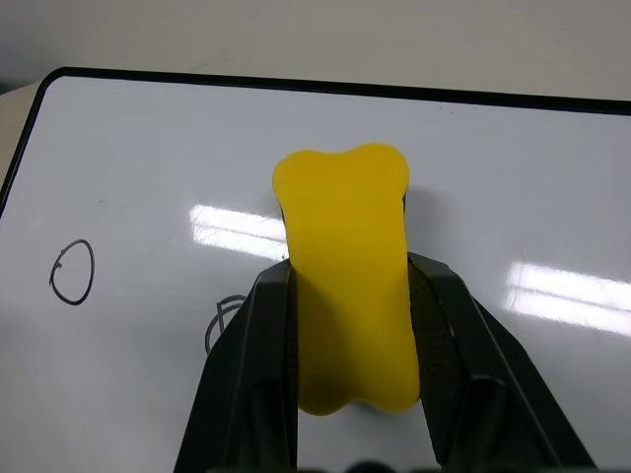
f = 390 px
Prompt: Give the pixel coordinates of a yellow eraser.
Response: 346,296

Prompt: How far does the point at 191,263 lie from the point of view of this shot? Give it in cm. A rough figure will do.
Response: 14 centimetres

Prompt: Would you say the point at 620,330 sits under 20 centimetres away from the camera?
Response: yep

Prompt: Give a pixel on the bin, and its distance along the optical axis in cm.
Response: no bin in view

